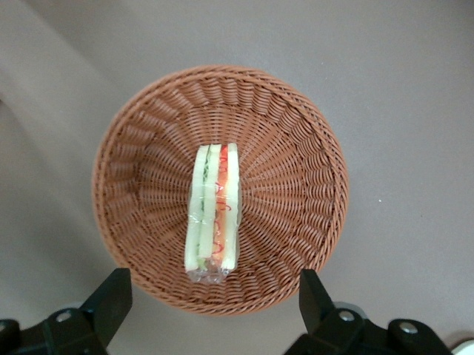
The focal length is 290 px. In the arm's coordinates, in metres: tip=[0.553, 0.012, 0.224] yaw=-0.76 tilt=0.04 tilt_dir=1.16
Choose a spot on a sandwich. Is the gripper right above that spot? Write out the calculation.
Sandwich: pixel (213, 222)
Going straight down, the gripper lands at: (227, 218)
Offset right in the picture ≈ -0.014 m
Offset up in the picture ≈ -0.002 m
Picture right, in the arm's axes = (cos(yaw), sin(yaw)) = (cos(-0.76), sin(-0.76)) = (0.725, -0.689)
Picture up, in the arm's axes = (-sin(yaw), cos(yaw)) = (0.689, 0.725)
Move = offset right × picture right + offset up × picture up = -0.014 × (0.725, -0.689) + (-0.002) × (0.689, 0.725) = (-0.012, 0.008) m
Goal = tip + move = (0.553, 0.012) + (-0.012, 0.008) = (0.541, 0.020) m
Distance to move = √((-0.012)² + 0.008²) = 0.014 m
Lined up (within 0.02 m)? 0.014 < 0.02, so yes
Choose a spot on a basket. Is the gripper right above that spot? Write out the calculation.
Basket: pixel (296, 149)
Going straight down, the gripper lands at: (227, 218)
Offset right in the picture ≈ 0.084 m
Offset up in the picture ≈ 0.066 m
Picture right, in the arm's axes = (cos(yaw), sin(yaw)) = (cos(-0.76), sin(-0.76)) = (0.725, -0.689)
Picture up, in the arm's axes = (-sin(yaw), cos(yaw)) = (0.689, 0.725)
Move = offset right × picture right + offset up × picture up = 0.084 × (0.725, -0.689) + 0.066 × (0.689, 0.725) = (0.106, -0.010) m
Goal = tip + move = (0.553, 0.012) + (0.106, -0.010) = (0.659, 0.002) m
Distance to move = √(0.106² + (-0.010)²) = 0.106 m
Lined up (within 0.02 m)? 0.106 ≥ 0.02, so no
